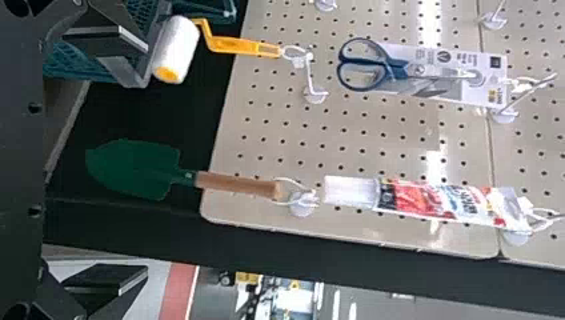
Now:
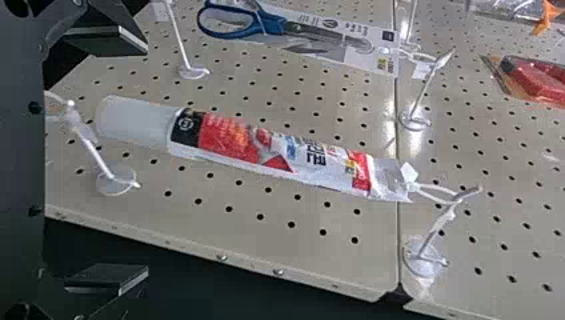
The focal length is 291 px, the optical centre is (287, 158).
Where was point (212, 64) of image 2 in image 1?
[326, 83]
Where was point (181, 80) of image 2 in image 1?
[310, 105]
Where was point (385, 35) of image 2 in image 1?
[493, 62]
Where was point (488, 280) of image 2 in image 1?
[561, 243]
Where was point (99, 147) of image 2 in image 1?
hidden
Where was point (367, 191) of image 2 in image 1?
[502, 226]
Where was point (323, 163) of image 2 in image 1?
[475, 211]
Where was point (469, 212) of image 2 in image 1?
[548, 192]
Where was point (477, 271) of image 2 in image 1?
[553, 236]
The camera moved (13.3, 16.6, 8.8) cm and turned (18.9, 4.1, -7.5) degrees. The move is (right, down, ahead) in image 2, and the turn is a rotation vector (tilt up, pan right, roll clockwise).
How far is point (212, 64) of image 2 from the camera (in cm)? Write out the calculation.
Match in image 1: (326, 83)
Lens distortion: small
With the camera's turn undone = (326, 83) rotated by (-18.9, -4.1, 7.5) degrees = (307, 185)
Parallax in y = 185 - 64 = 121 px
Pixels from centre = 185 - 158 = 27 px
Depth = (focal length * move down - pixels from centre * move ahead) / parallax = (291 * 16.6 - 27 * 8.8) / 121 = (4830.6 - 237.6) / 121 = 4593 / 121 = 38.0 cm
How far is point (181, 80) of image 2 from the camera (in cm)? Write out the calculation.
Match in image 1: (310, 105)
Lens distortion: small
With the camera's turn undone = (310, 105) rotated by (-18.9, -4.1, 7.5) degrees = (289, 204)
Parallax in y = 204 - 80 = 124 px
Pixels from centre = 204 - 158 = 46 px
Depth = (focal length * move down - pixels from centre * move ahead) / parallax = (291 * 16.6 - 46 * 8.8) / 124 = (4830.6 - 404.8) / 124 = 4425.8 / 124 = 35.7 cm
